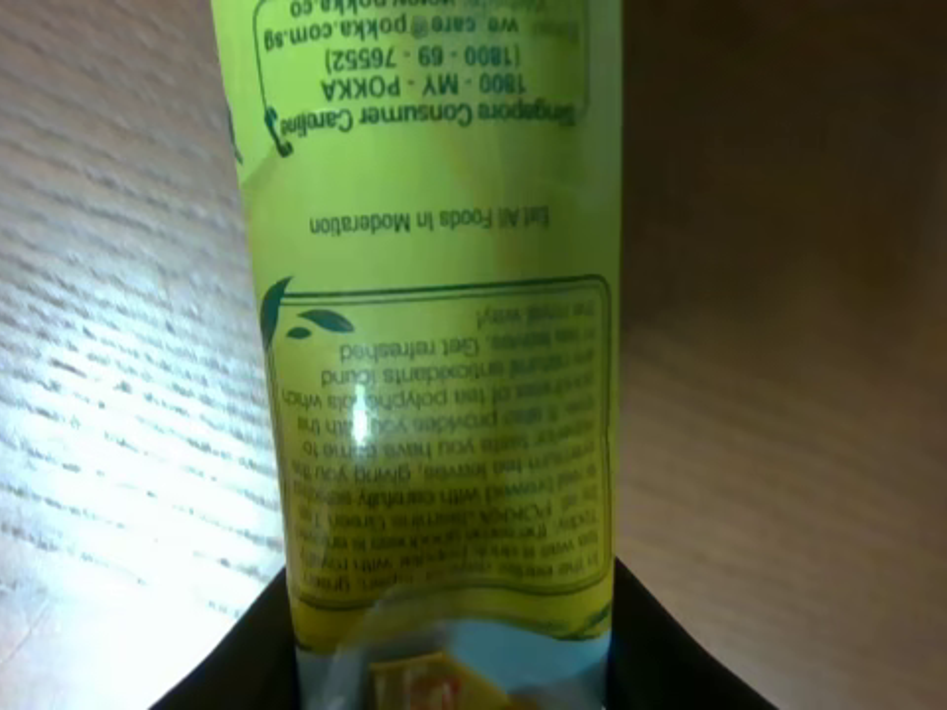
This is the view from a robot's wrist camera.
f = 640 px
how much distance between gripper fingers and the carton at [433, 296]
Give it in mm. 56 mm
